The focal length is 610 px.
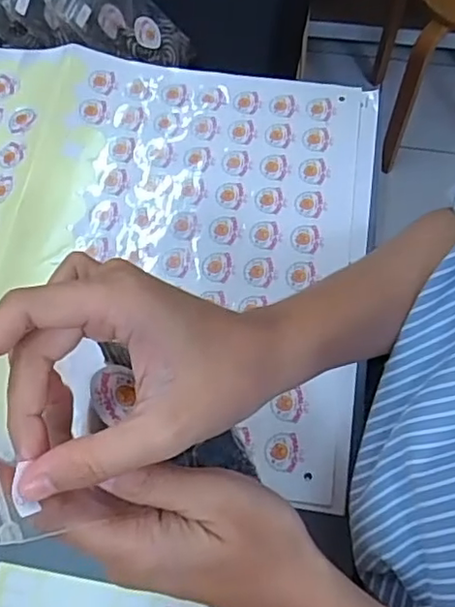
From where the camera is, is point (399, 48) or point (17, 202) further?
point (399, 48)

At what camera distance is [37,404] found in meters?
0.222

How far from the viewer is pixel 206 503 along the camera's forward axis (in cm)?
23.8

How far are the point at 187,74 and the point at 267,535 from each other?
1.259ft

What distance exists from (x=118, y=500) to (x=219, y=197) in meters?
0.271

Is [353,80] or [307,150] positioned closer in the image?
[307,150]

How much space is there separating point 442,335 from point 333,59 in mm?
1569

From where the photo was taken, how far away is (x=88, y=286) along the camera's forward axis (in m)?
0.215

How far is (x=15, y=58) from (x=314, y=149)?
0.877 feet

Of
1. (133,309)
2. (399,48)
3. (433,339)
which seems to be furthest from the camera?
(399,48)

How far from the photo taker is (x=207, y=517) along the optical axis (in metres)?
0.237

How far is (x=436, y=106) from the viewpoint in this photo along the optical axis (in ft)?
5.426

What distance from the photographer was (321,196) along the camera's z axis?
0.452 meters

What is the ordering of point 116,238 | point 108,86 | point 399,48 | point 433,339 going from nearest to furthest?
point 433,339 < point 116,238 < point 108,86 < point 399,48

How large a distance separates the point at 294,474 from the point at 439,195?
1345 millimetres

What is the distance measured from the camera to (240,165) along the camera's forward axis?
0.466m

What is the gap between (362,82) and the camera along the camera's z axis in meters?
1.646

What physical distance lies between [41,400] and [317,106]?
1.163 feet

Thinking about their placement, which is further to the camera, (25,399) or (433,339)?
(433,339)

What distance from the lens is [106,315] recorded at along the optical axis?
0.213 m

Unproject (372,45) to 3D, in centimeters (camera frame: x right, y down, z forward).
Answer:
(41.2, -73.3, 166.5)

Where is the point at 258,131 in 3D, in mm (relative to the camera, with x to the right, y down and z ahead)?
(25, -138, 478)

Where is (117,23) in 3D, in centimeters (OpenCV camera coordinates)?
(-9.9, -25.1, 53.2)
